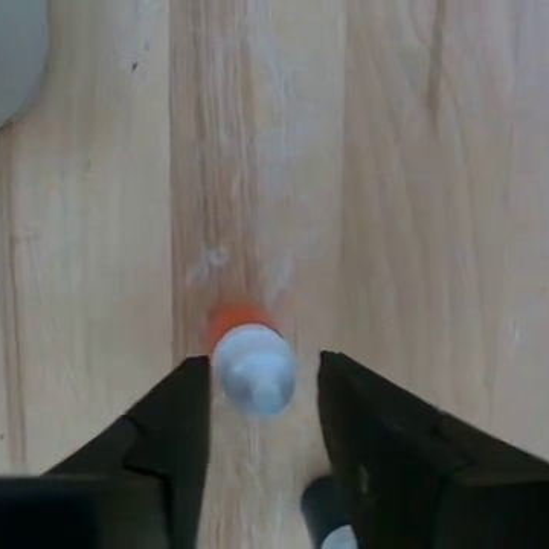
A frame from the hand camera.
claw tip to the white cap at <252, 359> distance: 1cm
